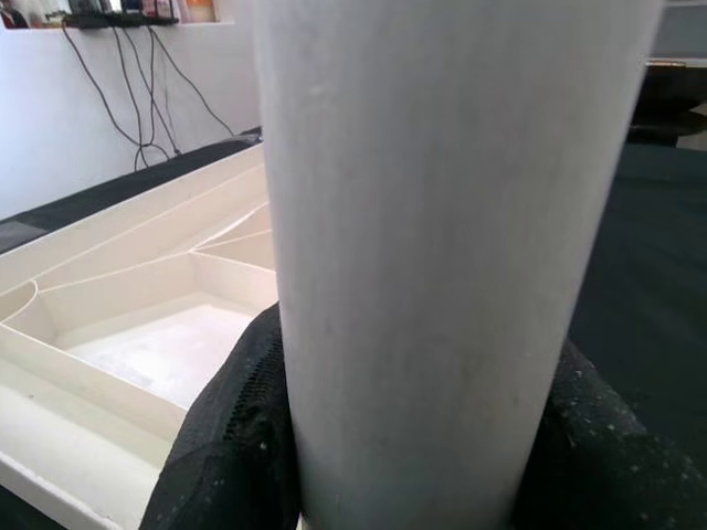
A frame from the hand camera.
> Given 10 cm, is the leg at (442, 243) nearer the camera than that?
yes
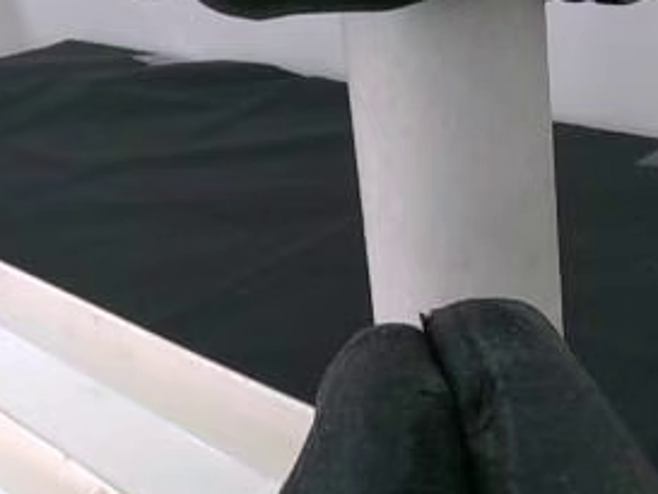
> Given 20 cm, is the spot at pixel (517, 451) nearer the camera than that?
yes
